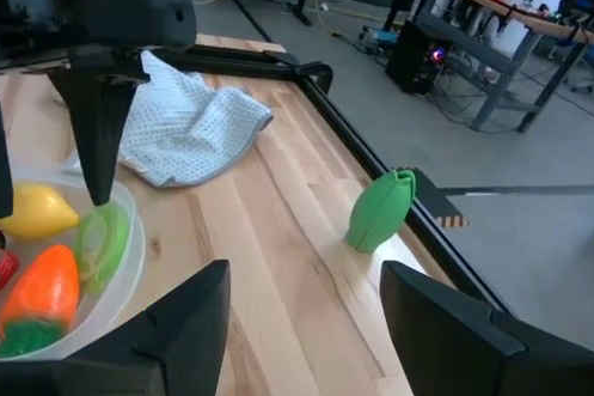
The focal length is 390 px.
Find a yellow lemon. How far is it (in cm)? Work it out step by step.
Position in the image: (43, 217)
Edge pixels: (29, 239), (53, 188)
Size in pixels = √((53 − 29)² + (239 − 188)²) = 56 px
True size ≈ 4.1 cm
Distance = focal length × true size ÷ size in pixels = 390 × 4.1 ÷ 56 = 28.6 cm
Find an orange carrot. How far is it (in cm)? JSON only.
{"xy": [43, 299], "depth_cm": 22.7}
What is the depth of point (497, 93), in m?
3.227
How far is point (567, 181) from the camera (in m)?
2.978
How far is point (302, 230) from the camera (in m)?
0.403
